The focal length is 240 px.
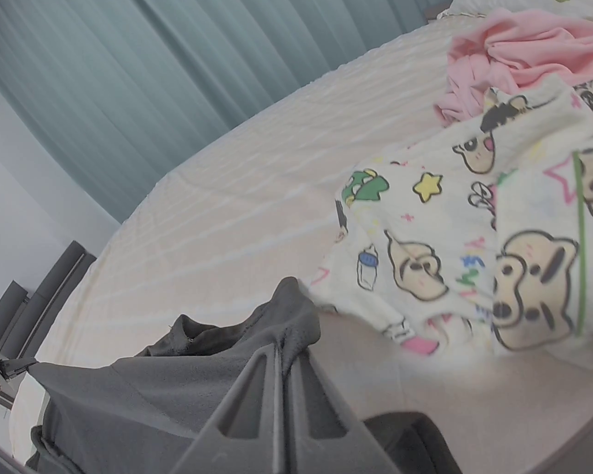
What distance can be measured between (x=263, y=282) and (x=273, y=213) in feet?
0.36

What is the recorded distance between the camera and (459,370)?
10.5 cm

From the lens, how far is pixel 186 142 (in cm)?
148.2

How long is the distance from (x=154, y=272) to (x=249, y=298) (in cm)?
27.5

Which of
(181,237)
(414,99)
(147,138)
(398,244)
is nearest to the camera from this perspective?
(398,244)

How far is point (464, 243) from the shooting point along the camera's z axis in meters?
0.11

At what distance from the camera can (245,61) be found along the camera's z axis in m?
1.10

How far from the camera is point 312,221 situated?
25.8 cm

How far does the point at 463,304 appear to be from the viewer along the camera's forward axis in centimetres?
9.3

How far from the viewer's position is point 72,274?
5.136 ft

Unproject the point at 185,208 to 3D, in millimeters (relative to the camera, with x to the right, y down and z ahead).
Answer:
(-274, -68, 551)

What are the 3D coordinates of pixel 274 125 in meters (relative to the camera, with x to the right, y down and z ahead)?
(-0.061, -0.325, 0.649)

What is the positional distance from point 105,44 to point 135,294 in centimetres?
172.8

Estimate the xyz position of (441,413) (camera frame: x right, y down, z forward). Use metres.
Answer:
(0.075, 0.090, 0.096)

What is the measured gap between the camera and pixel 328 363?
5.81 inches

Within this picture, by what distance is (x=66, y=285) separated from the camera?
150.4 centimetres

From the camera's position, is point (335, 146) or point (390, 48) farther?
point (390, 48)

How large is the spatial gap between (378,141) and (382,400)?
0.28 m

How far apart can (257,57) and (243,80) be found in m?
0.15

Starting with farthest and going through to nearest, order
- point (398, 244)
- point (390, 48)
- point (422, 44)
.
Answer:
1. point (390, 48)
2. point (422, 44)
3. point (398, 244)

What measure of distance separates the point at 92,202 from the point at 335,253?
2.69 meters

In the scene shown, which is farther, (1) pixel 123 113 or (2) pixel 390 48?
(1) pixel 123 113

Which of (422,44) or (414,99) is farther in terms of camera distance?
(422,44)
